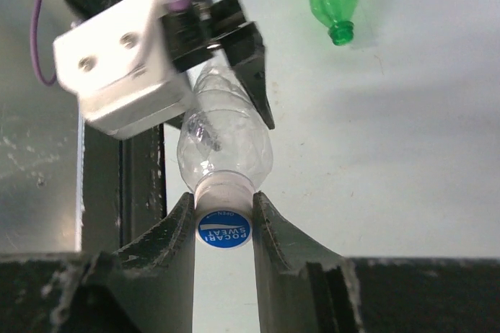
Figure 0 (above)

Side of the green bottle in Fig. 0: right.
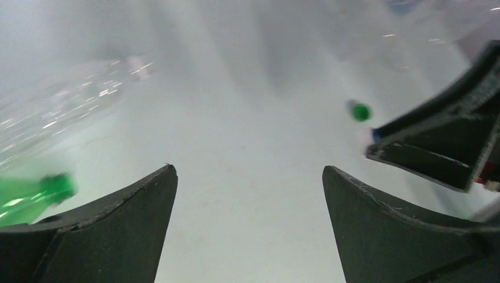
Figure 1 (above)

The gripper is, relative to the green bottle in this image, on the right.
